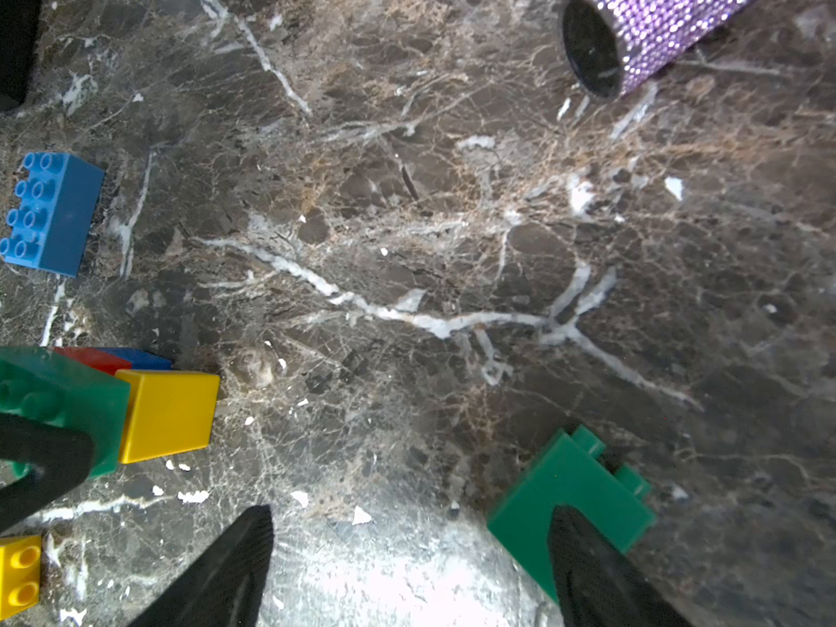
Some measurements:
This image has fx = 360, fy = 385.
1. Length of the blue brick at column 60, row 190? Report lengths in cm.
6.3 centimeters
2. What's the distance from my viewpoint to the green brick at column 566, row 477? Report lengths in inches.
4.4 inches
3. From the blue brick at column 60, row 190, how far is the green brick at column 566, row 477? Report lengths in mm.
285 millimeters
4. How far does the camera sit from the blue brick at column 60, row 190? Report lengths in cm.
20.2 centimeters
